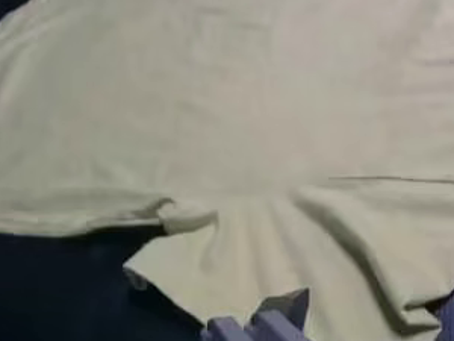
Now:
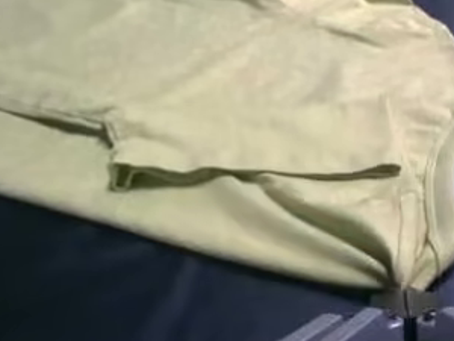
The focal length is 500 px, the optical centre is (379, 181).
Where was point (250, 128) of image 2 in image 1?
[387, 27]
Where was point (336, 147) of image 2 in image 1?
out of view
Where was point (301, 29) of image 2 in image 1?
out of view
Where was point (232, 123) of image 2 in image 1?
[372, 27]
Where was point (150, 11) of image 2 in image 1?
out of view
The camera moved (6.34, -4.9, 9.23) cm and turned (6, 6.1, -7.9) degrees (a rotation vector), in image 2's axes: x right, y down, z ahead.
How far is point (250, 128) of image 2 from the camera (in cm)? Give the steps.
Match in image 1: (387, 27)
Lens distortion: small
Corrected for the turn = (387, 27) rotated by (-6, -6.1, 7.9) degrees = (351, 81)
Parallax in x = 351 - 250 = 101 px
Pixels from centre = 351 - 379 = -28 px
Depth = (focal length * move right - pixels from centre * move ahead) / parallax = (500 * 6.34 - (-28) * 9.23) / 101 = (3170 - (-258.44)) / 101 = 3428.44 / 101 = 33.9 cm
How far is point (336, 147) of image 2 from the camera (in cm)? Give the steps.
Match in image 1: out of view, so can't triangulate
Depth by eye ~ 31.9 cm
